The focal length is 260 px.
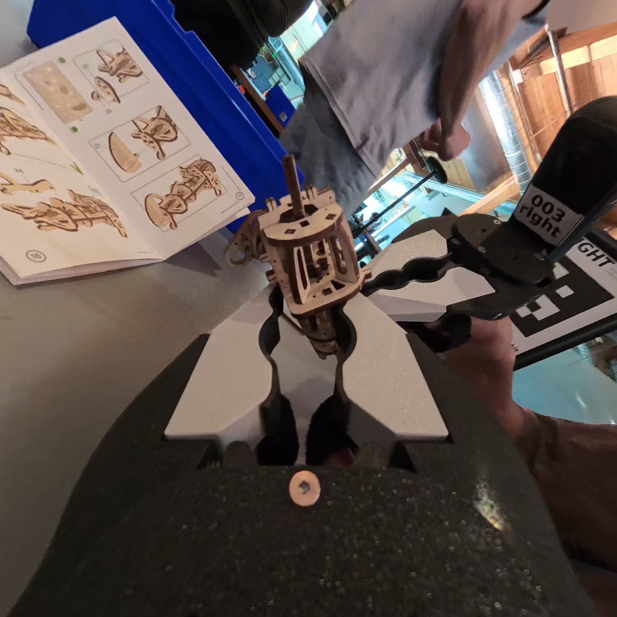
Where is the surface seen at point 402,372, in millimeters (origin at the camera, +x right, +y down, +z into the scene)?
(29, 20, 79)

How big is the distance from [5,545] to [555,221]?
298 mm

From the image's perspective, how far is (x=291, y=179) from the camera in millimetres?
95

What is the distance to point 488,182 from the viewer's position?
3910 millimetres

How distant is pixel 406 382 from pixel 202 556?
0.061 meters

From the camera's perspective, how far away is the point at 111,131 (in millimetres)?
192

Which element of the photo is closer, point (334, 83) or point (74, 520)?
point (74, 520)

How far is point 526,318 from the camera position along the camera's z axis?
52.6 centimetres

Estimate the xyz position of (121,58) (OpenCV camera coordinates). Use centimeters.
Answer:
(-14.1, -18.9, 19.5)

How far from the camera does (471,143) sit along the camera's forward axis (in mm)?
3558

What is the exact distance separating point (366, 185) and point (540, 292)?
79.0 cm

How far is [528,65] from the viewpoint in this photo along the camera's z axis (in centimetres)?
277.8

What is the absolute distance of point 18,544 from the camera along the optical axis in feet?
0.252

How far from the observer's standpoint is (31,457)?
8.9 centimetres

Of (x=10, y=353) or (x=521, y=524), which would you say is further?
(x=10, y=353)

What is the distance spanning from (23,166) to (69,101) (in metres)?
0.086

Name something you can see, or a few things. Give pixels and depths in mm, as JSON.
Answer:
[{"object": "model", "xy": [310, 263], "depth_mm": 112}]

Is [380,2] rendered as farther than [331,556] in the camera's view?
Yes
